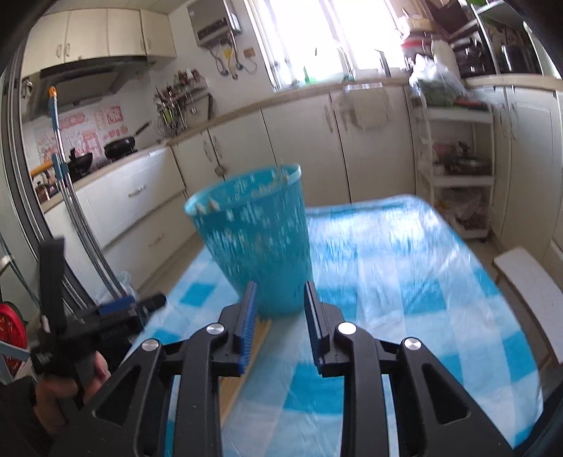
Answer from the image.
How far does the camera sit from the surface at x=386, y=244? 0.322 m
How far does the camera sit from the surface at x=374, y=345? 0.065 m
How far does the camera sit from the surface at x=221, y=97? 1.482 m
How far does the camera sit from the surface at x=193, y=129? 1.161 m
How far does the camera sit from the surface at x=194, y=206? 0.229 m
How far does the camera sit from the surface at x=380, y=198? 1.066 m
